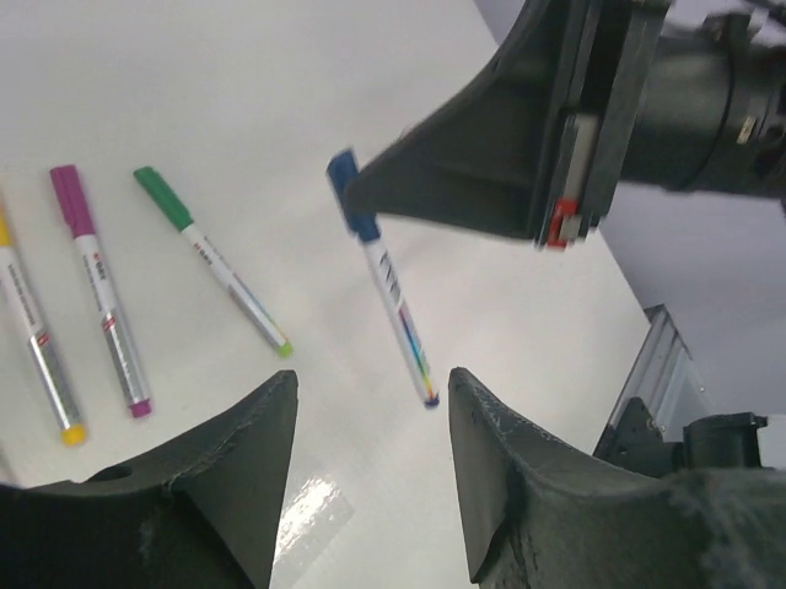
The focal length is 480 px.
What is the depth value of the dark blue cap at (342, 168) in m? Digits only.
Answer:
0.205
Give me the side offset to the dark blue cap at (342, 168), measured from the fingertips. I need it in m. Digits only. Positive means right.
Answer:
-0.016
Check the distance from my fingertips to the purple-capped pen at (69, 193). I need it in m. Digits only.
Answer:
0.210
